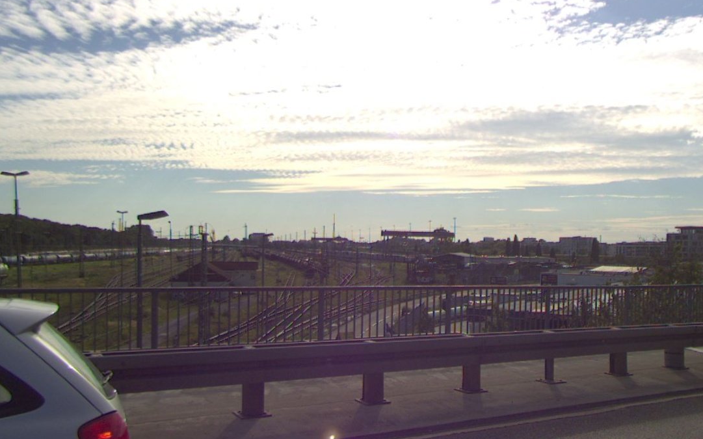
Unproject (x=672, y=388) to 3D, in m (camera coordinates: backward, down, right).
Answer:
(-7.83, 2.06, 4.07)

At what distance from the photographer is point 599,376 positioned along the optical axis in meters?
8.01

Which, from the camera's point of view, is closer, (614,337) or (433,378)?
(433,378)

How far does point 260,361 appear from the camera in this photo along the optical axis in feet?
18.9

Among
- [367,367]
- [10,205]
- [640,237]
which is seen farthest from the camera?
[10,205]

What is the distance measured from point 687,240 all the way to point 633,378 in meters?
18.4

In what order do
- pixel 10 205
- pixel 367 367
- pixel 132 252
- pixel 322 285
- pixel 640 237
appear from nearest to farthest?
pixel 367 367 < pixel 322 285 < pixel 132 252 < pixel 640 237 < pixel 10 205

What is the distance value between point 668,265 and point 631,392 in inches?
760

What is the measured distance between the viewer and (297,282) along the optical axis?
9268mm

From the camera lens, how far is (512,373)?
7.96 metres

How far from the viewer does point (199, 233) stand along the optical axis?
55044mm

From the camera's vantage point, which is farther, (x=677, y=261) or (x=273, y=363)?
(x=677, y=261)

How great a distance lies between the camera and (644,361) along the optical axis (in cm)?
920

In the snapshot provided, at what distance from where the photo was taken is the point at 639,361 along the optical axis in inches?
363

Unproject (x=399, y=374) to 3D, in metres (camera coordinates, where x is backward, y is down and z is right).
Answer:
(-7.76, 1.84, 0.59)

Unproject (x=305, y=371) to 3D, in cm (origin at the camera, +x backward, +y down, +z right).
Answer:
(-592, 136, -43)

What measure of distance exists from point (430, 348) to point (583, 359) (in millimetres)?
3776

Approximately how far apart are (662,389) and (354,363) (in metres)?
4.26

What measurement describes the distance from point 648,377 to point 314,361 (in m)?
4.91

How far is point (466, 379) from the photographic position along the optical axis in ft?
23.6

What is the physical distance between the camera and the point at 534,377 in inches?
308

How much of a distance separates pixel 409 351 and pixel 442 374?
1.55 meters

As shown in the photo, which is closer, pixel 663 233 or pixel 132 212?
pixel 132 212
